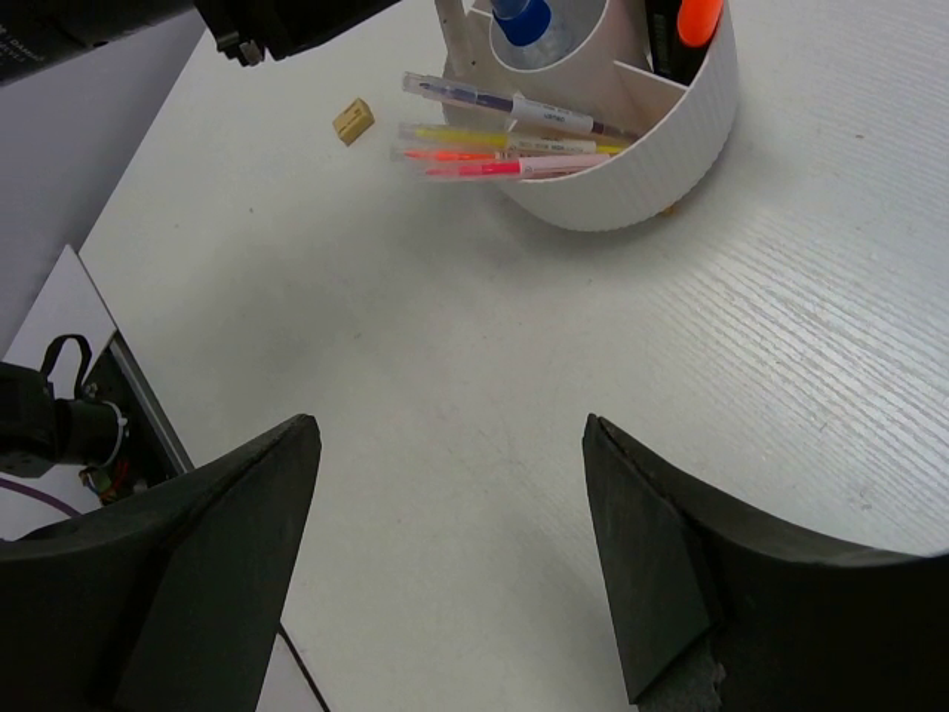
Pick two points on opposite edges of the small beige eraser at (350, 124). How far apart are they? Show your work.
True size: about 3.3 cm
Edges: (339, 136), (368, 107)
Apparent size = sqrt((368 - 339)^2 + (136 - 107)^2) = 41 px
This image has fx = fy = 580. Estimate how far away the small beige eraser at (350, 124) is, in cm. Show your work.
Distance from the camera = focal length * true size / apparent size = 580 * 3.3 / 41 = 46.7 cm
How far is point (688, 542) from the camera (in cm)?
7.8
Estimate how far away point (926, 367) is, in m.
0.269
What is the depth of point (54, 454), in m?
0.507
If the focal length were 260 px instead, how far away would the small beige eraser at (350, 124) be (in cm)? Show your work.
Distance from the camera = focal length * true size / apparent size = 260 * 3.3 / 41 = 20.9 cm
